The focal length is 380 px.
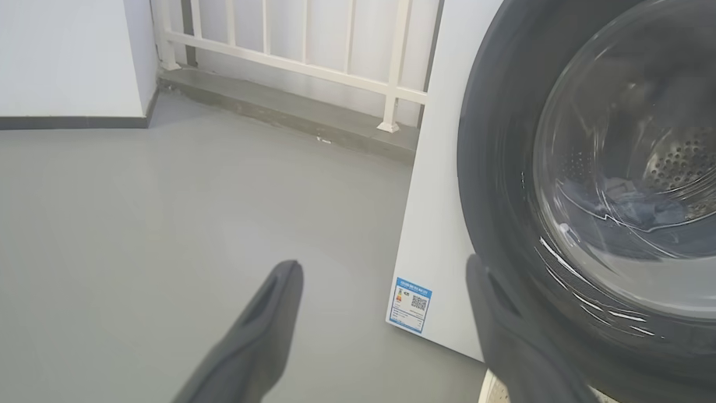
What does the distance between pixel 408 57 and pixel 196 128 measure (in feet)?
2.766

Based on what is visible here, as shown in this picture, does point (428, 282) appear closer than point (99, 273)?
Yes

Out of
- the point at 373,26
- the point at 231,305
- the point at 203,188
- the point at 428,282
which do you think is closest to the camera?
the point at 428,282

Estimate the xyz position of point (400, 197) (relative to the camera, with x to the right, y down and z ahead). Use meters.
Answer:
(0.143, -0.010, 1.218)

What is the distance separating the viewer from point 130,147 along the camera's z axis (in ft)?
4.468

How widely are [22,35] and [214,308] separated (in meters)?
1.190

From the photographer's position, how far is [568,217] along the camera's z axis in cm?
47.9

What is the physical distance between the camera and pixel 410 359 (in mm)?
658

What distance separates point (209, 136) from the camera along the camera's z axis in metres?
1.478

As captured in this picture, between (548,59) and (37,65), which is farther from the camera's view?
(37,65)

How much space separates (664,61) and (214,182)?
111.5 centimetres

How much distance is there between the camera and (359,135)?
143.9cm

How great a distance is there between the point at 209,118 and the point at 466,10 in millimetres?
1400

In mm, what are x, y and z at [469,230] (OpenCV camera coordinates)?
(159, 41, 519)

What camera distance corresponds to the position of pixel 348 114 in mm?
1578

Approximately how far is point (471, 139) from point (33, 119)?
157.2 cm

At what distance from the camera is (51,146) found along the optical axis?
129.6 cm

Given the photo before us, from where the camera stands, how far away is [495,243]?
1.652 ft

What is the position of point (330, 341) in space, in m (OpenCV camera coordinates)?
(-0.047, 0.257, 0.683)

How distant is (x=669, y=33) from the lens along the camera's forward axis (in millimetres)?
362

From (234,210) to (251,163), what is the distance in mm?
304

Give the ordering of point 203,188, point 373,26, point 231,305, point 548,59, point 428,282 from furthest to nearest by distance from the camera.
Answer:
point 373,26, point 203,188, point 231,305, point 428,282, point 548,59

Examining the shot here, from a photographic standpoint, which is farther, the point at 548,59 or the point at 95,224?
the point at 95,224
